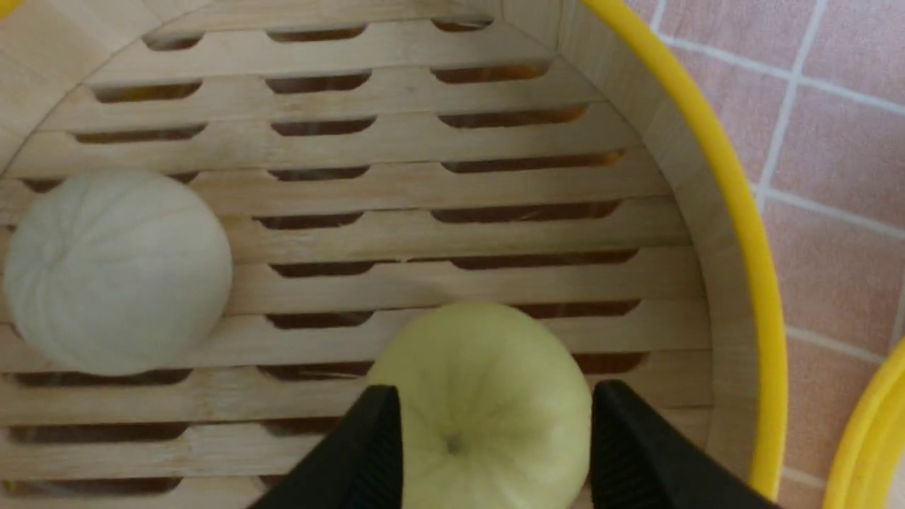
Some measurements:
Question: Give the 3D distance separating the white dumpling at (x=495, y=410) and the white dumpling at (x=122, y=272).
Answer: 0.089 m

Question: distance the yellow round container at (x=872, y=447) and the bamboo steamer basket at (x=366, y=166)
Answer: 0.155 m

